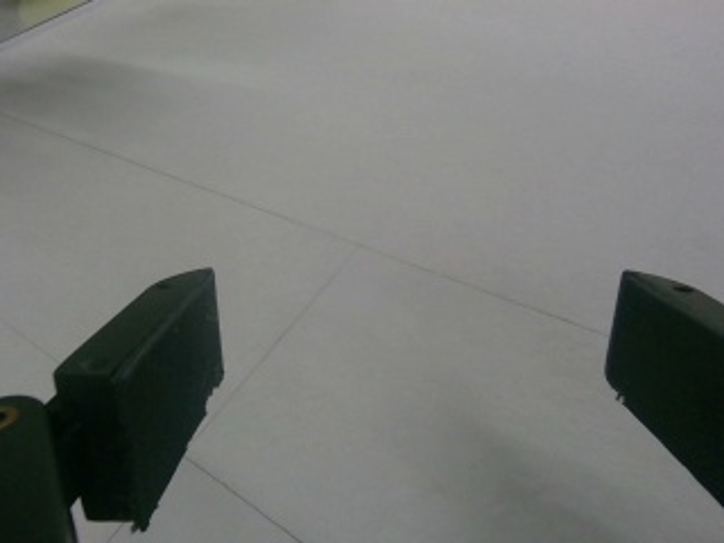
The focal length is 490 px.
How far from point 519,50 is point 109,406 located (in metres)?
0.280

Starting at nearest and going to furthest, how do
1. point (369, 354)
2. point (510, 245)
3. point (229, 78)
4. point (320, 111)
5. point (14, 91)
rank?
point (369, 354), point (510, 245), point (320, 111), point (229, 78), point (14, 91)

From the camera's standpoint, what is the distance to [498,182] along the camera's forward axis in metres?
0.200

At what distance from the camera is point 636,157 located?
199 millimetres

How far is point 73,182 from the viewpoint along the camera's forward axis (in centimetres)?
24.0

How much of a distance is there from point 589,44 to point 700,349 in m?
0.250

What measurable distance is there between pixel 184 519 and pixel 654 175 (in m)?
0.200

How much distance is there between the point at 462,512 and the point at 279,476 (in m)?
0.048

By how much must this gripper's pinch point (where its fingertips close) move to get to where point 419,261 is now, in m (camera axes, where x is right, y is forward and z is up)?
(0.011, 0.064, 0.012)

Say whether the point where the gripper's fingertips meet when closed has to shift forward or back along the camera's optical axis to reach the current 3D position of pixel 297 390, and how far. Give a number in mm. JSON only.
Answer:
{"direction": "forward", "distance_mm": 35}

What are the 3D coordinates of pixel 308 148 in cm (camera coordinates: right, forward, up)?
(-2.5, 23.4, 5.9)

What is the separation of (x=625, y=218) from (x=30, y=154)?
29.0cm

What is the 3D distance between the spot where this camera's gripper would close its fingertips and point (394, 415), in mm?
41

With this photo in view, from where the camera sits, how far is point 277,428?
0.139 metres

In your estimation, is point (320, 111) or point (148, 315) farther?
point (320, 111)

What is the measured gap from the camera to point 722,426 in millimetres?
70

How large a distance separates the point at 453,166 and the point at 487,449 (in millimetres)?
123

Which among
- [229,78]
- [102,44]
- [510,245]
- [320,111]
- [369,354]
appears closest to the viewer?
[369,354]

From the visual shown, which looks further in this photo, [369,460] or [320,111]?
[320,111]

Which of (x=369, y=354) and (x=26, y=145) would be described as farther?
(x=26, y=145)

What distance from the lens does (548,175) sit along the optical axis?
199 mm

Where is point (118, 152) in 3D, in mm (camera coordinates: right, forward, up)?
(-125, 253, 61)

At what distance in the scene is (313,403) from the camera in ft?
0.471

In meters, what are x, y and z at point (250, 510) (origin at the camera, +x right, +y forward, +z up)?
(-0.029, 0.125, -0.061)

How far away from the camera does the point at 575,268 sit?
0.540 feet

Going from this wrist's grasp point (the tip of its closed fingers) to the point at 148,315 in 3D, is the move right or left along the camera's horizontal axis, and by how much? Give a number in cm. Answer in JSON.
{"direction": "left", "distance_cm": 4.4}

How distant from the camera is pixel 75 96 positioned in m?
0.307
